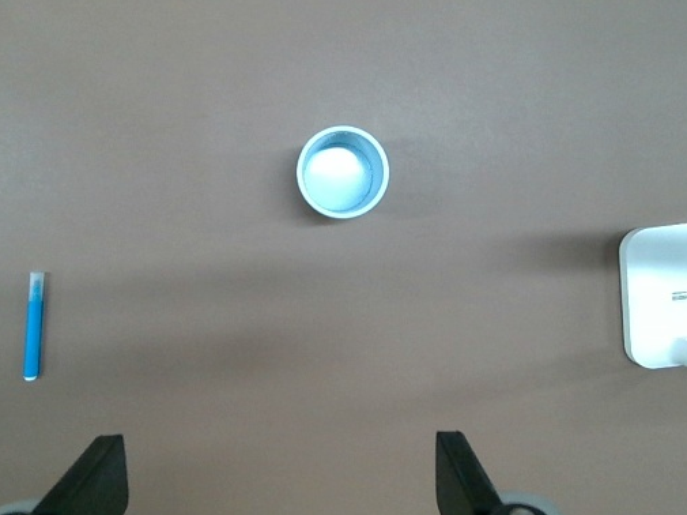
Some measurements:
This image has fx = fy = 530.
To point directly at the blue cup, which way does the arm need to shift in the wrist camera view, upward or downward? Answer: up
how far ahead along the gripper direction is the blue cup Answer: 36.7 cm
